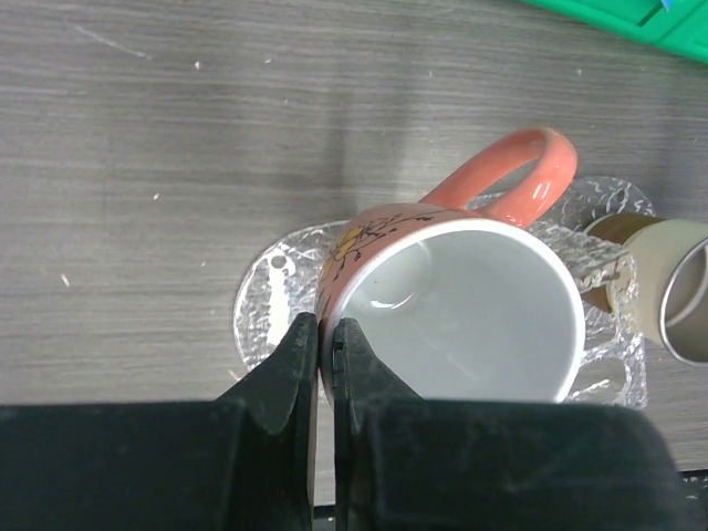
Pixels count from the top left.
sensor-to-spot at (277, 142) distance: 27 centimetres.
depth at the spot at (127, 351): 28 centimetres.
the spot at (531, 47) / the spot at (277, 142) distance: 16 centimetres.
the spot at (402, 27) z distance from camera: 27 centimetres.
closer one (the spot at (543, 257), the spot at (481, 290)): The spot at (543, 257).
